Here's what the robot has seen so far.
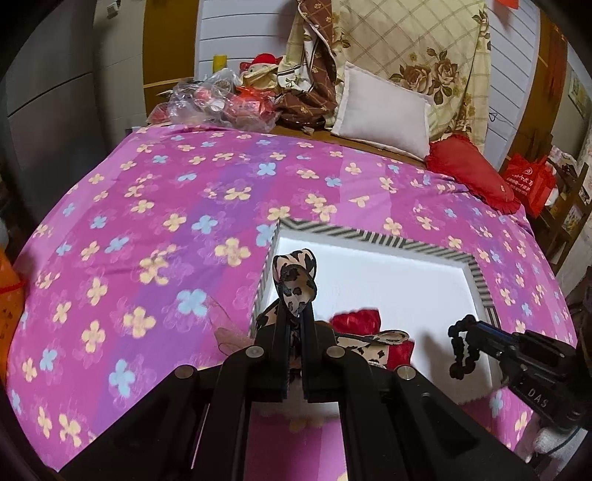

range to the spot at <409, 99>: 72 cm
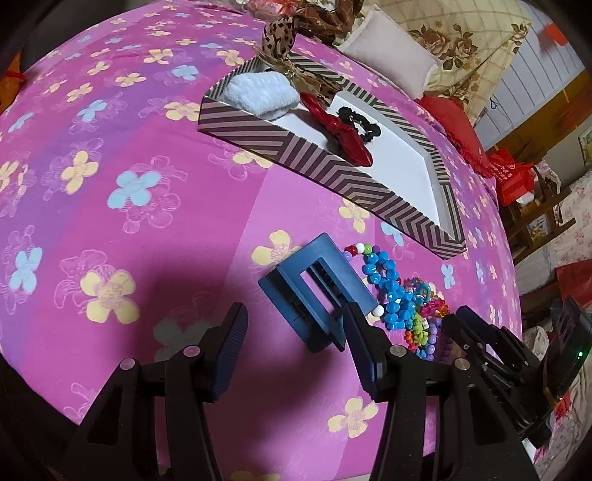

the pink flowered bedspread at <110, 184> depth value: 12 cm
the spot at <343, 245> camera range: 19 cm
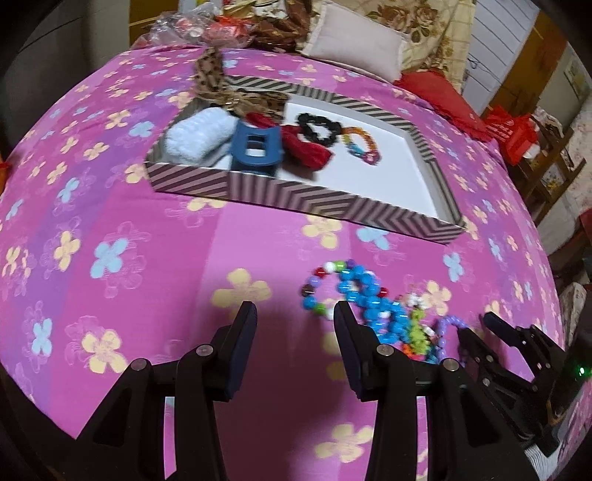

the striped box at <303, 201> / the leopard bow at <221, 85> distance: 18 cm
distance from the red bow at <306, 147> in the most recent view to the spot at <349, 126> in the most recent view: 15 cm
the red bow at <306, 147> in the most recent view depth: 20 cm
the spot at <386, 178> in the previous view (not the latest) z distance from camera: 26 cm
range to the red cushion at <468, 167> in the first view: 60 cm
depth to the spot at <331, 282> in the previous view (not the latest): 16 cm
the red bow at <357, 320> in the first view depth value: 22 cm
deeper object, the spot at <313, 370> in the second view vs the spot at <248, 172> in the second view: the spot at <248, 172> in the second view
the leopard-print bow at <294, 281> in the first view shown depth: 11 cm
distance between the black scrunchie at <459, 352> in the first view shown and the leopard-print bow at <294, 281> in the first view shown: 18 cm
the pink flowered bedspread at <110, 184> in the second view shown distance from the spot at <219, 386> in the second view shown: 16 cm
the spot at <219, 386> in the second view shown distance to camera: 6 cm
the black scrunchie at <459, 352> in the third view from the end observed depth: 16 cm
